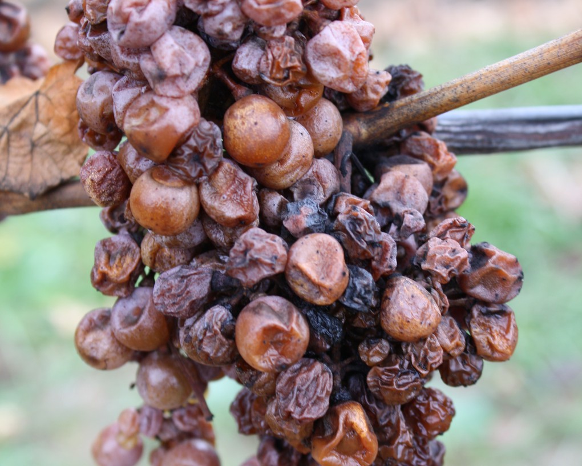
Measured point to point, the wrinkled grape skin at (159, 123) and pixel (323, 39) are four centimetres apart.
The wrinkled grape skin at (159, 123) sits seventeen centimetres from the camera.
In this image, the depth of the smooth round grape at (255, 131) is roughly seventeen centimetres.
As far as I can tell, pixel (332, 1) is eighteen centimetres from the camera.
The smooth round grape at (255, 131) lies at a distance from pixel (189, 251) of about three centimetres.
